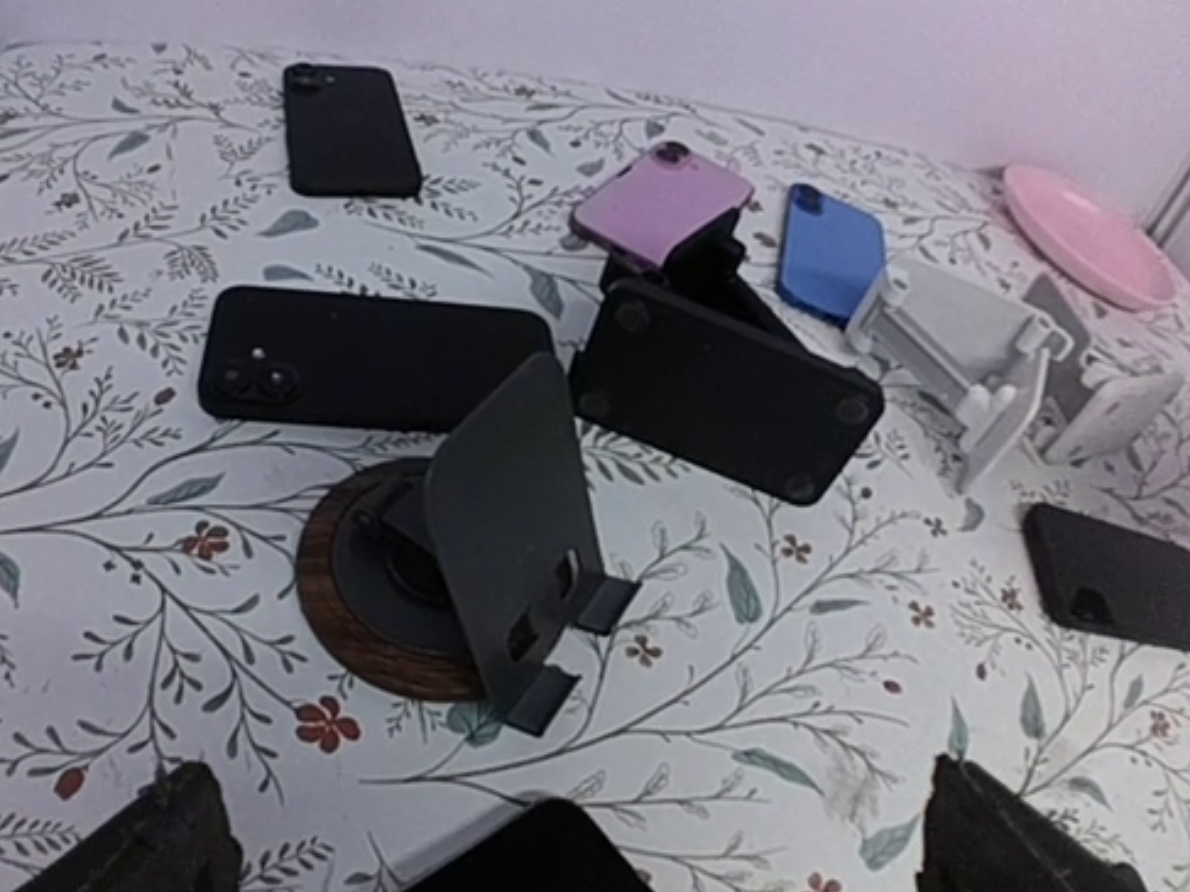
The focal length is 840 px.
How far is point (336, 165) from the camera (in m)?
0.422
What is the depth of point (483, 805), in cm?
22.5
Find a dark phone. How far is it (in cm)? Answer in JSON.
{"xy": [1110, 579], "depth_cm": 35.3}
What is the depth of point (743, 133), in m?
0.606
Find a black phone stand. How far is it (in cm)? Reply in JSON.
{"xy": [459, 567], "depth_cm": 21.1}
